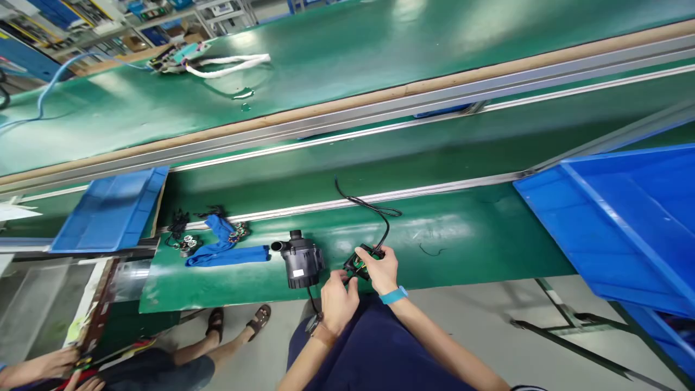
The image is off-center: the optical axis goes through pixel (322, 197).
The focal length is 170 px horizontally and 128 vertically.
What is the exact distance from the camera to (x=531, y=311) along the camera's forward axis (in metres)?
1.03

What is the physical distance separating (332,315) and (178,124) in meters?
0.53

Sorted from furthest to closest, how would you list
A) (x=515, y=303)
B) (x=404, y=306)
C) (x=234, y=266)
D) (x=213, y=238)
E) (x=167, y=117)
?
(x=515, y=303), (x=213, y=238), (x=234, y=266), (x=404, y=306), (x=167, y=117)

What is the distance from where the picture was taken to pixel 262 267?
2.135 ft

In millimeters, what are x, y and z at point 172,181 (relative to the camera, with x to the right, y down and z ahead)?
(-812, -113, 921)

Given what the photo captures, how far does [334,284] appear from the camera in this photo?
0.38 metres

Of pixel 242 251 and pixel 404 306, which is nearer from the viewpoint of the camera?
pixel 404 306

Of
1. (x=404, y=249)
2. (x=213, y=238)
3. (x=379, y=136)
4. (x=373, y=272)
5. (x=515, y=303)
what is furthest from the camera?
(x=515, y=303)

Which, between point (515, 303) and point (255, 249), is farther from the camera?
point (515, 303)

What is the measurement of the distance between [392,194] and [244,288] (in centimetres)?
72.6

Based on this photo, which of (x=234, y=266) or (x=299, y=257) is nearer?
(x=299, y=257)

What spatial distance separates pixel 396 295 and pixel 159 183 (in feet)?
3.77

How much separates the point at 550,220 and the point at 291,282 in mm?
850

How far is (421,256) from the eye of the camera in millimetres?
580

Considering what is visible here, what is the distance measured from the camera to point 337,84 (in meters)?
0.23

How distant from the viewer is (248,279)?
0.65 metres

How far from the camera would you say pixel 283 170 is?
2.592 feet

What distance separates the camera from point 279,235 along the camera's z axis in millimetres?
676

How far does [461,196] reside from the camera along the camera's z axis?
63.5 centimetres

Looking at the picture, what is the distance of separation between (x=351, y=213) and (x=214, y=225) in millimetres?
601

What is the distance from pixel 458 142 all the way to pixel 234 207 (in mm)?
1103

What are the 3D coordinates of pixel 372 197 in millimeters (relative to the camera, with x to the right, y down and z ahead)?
(192, 3, 648)

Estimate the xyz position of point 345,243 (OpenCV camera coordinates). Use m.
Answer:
(0.082, 0.220, 0.615)
